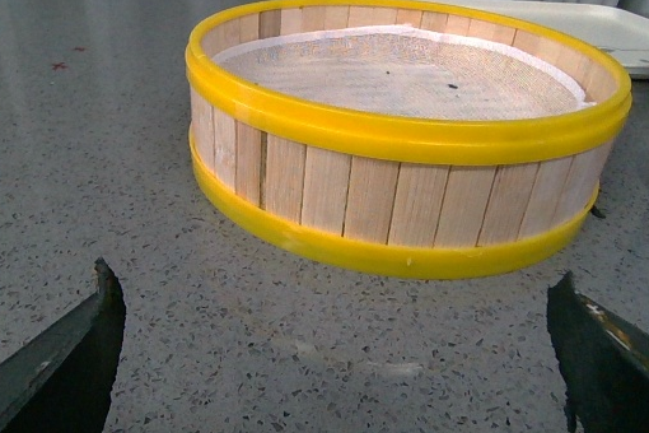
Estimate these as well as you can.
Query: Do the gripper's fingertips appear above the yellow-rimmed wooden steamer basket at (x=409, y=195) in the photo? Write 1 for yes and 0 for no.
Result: 0
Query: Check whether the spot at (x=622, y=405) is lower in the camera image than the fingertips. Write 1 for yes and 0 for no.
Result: 1
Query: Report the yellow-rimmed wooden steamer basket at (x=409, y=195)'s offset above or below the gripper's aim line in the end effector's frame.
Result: Down: 0.9 in
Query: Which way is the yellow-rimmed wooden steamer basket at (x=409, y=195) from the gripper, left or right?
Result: Right
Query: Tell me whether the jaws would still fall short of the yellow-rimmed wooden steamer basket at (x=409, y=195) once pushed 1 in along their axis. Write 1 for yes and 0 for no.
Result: 1
